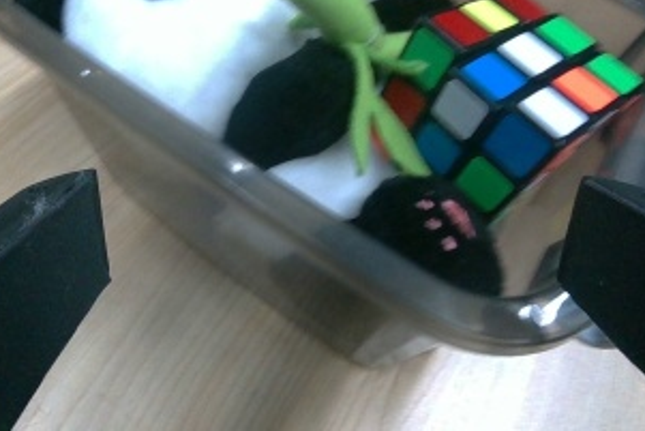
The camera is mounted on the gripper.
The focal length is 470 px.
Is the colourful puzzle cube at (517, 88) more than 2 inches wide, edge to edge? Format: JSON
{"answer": true}

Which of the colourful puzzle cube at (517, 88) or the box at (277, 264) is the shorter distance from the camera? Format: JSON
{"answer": "colourful puzzle cube"}

